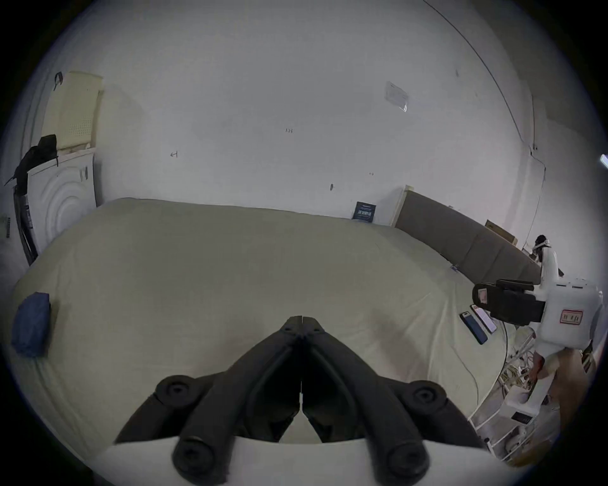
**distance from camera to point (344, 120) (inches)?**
About 35.7 inches

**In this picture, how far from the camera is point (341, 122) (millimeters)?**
About 910 millimeters

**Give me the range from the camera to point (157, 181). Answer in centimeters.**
About 78.5 centimeters

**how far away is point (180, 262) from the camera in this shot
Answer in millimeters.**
About 423 millimeters

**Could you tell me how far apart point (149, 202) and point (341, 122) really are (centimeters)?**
About 121.4 centimeters

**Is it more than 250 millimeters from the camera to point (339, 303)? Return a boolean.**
True

